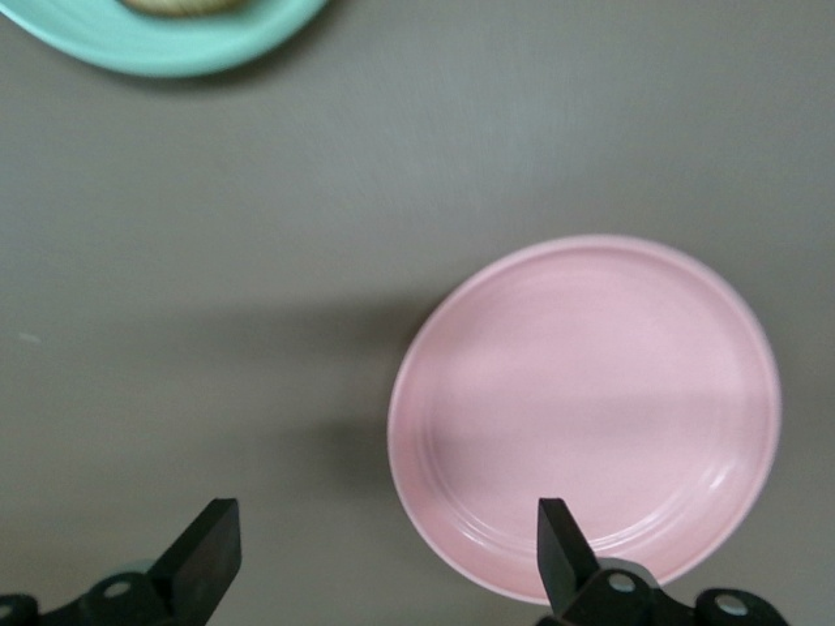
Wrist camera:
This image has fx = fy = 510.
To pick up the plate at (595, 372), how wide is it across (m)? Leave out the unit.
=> 0.199
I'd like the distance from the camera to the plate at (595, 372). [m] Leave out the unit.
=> 0.270
